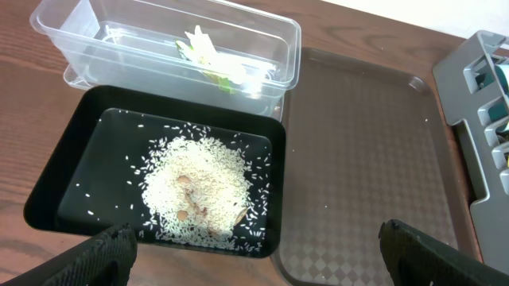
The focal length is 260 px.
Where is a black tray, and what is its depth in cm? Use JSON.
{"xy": [87, 169], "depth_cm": 32.4}
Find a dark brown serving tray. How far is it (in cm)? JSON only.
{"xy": [368, 175], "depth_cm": 40.1}
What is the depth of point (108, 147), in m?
0.34
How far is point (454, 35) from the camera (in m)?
0.63
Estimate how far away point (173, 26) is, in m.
0.42
